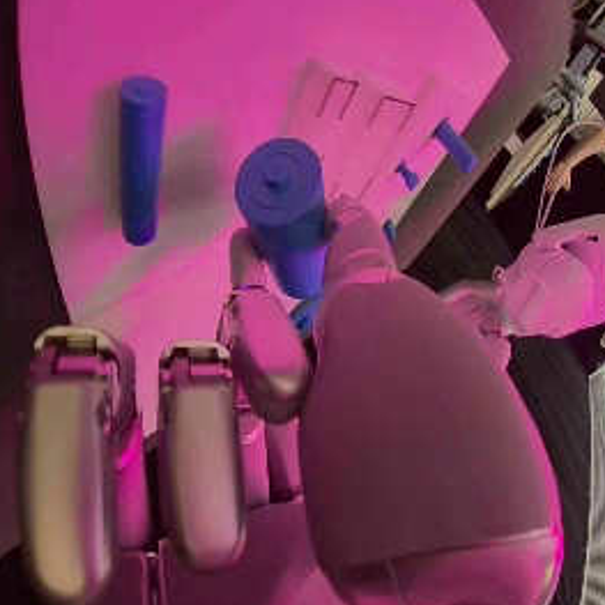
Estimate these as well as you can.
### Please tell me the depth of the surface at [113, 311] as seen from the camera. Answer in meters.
The camera is 0.145 meters from the surface at [113, 311].

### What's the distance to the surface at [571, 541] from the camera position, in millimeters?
The surface at [571, 541] sits about 1103 millimeters away.

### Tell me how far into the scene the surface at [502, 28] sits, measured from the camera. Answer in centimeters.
That's 19.8 centimeters.

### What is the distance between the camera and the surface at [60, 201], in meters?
Estimated at 0.087 meters.

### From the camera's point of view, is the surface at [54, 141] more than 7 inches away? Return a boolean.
False

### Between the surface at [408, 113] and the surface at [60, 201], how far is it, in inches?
Somewhere around 7.0 inches.

